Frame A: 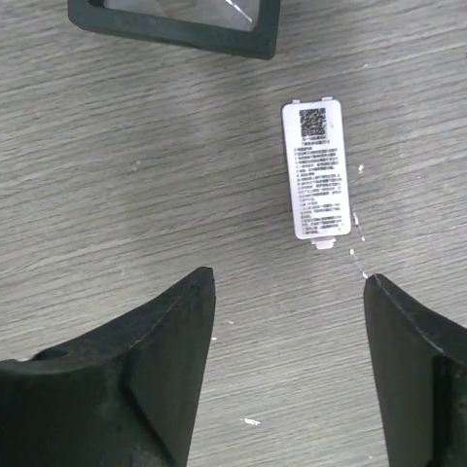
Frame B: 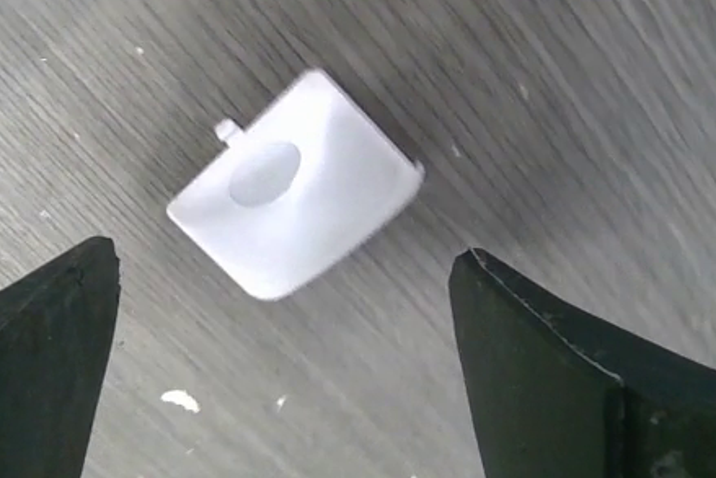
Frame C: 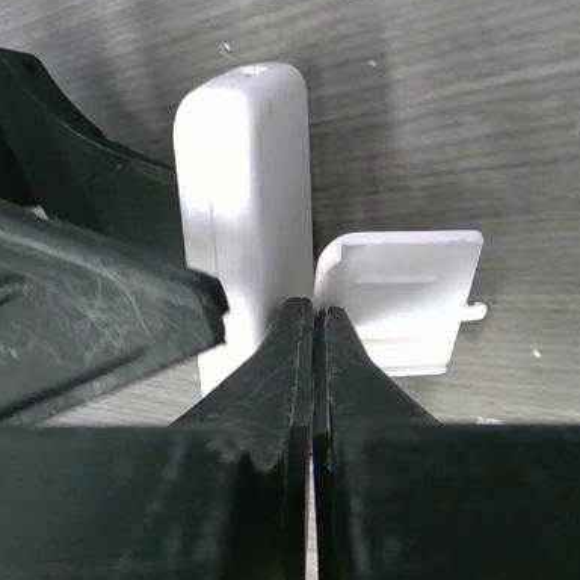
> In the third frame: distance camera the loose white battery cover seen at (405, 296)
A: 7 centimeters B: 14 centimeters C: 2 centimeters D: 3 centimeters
B
